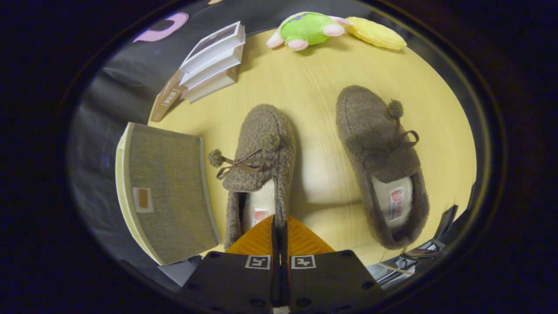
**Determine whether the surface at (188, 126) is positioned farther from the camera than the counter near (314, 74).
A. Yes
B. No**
A

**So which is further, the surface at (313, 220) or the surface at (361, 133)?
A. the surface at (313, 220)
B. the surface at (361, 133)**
A

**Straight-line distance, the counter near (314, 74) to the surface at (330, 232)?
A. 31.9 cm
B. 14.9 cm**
A

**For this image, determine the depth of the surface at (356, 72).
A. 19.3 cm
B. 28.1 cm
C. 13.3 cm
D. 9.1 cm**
A

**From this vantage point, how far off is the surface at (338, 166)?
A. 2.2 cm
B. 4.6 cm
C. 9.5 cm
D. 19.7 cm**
D

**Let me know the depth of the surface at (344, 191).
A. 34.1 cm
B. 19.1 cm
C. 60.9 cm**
B

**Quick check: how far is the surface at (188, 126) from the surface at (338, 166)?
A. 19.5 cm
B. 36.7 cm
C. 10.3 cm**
B

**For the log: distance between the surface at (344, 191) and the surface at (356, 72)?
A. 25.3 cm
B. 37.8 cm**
A

